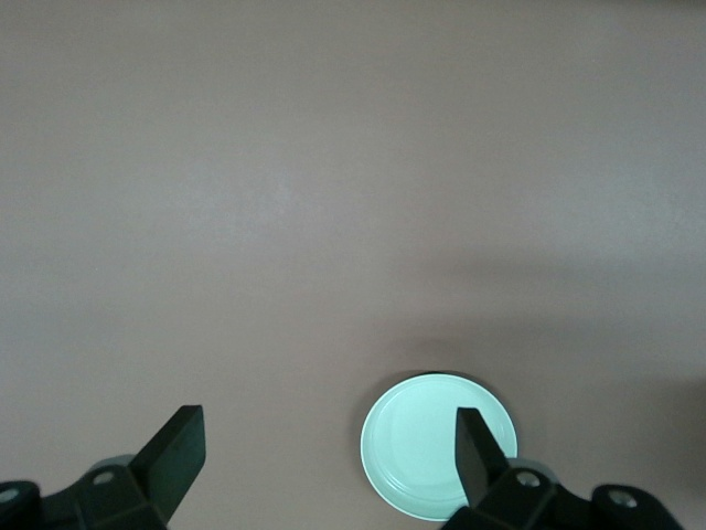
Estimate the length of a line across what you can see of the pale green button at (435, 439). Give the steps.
Physical size ≈ 18.8 cm
Endpoints: (379, 493), (487, 390)
Size in pixels = √((487 − 379)² + (493 − 390)²) = 149 px
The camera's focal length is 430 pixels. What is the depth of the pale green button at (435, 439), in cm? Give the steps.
Depth = focal length × physical size ÷ size in pixels = 430 × 18.8 ÷ 149 = 54.3 cm
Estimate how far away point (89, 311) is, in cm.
55.3
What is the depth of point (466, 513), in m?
0.08
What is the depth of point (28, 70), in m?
0.53
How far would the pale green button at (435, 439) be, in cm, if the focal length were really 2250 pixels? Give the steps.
Depth = focal length × physical size ÷ size in pixels = 2250 × 18.8 ÷ 149 = 283.9 cm
